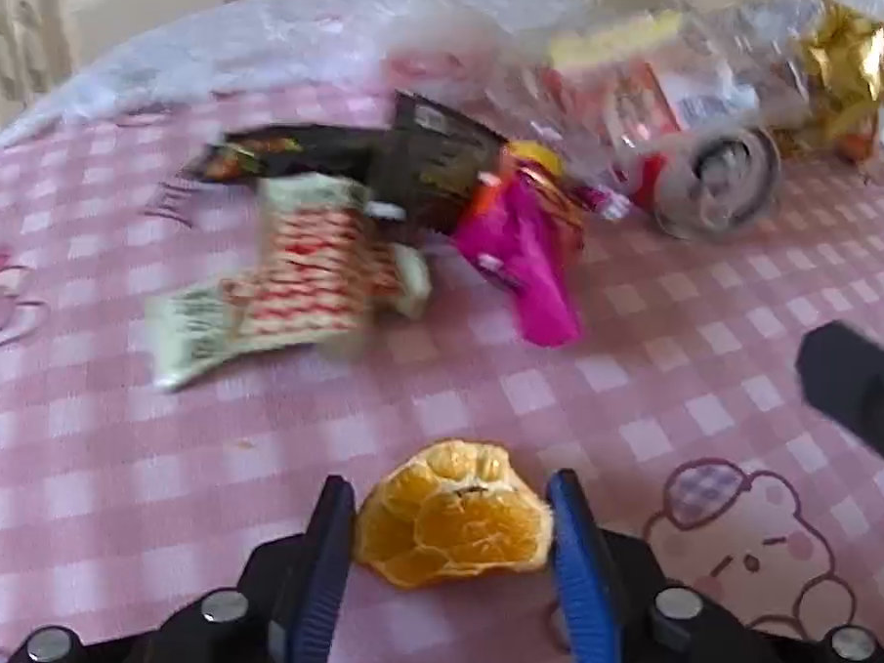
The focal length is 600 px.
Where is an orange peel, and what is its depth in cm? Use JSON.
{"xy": [457, 525], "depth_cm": 12.0}
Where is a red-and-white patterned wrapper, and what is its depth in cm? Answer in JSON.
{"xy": [315, 271], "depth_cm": 15.9}
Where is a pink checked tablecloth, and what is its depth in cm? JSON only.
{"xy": [70, 449], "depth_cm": 12.9}
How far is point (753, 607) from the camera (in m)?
0.120
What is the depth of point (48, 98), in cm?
25.9
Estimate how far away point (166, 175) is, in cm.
21.1
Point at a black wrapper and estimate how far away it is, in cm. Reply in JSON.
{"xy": [343, 150], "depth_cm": 20.7}
